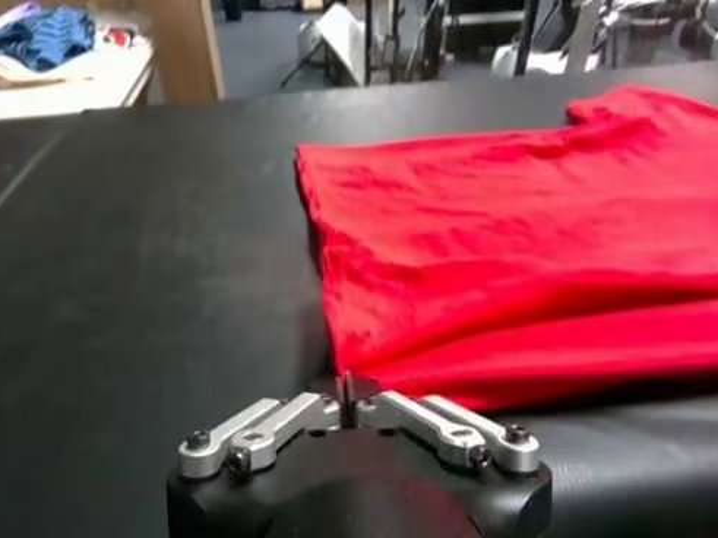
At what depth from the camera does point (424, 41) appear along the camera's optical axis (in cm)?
223.2

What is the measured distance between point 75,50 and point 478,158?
70.0 cm

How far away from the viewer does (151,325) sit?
0.287 meters

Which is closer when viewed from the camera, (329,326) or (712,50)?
(329,326)

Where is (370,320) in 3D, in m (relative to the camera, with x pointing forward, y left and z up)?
(0.279, -0.006, -0.030)

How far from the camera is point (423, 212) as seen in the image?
0.379m

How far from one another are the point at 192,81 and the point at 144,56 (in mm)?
161

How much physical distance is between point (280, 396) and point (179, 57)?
1.022 m

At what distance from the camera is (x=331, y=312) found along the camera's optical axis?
0.903ft

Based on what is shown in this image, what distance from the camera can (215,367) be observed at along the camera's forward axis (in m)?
0.261

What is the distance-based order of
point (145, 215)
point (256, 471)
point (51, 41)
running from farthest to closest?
point (51, 41) → point (145, 215) → point (256, 471)

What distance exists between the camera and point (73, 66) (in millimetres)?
720

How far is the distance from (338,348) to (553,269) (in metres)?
0.143

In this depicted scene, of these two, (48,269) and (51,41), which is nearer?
(48,269)

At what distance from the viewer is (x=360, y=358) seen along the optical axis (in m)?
0.263

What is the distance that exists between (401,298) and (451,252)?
0.212 feet

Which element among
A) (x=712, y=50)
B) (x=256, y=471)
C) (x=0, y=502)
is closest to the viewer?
(x=256, y=471)

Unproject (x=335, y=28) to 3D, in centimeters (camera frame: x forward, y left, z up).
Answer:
(309.1, 15.4, 154.9)

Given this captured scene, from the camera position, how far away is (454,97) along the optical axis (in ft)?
2.045

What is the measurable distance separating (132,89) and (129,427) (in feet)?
2.367

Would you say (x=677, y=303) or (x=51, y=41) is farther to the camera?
(x=51, y=41)

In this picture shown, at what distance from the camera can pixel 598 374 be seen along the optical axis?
251mm

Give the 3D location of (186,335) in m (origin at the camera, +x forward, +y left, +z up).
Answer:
(0.281, 0.103, -0.040)
